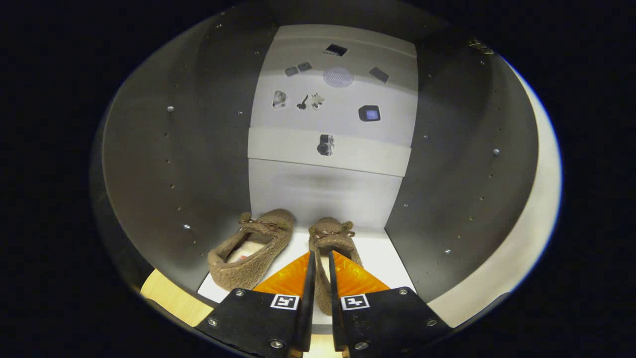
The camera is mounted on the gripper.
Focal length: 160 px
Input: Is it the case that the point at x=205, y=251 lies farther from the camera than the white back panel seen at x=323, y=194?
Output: no
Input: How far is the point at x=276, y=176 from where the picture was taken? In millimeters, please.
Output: about 334 millimeters
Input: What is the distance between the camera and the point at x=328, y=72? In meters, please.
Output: about 0.260 meters
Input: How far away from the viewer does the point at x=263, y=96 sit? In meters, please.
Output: about 0.274 meters
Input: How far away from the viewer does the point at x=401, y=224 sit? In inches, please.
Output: about 12.1 inches
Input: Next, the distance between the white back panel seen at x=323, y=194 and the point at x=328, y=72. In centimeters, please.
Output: about 30.4 centimeters
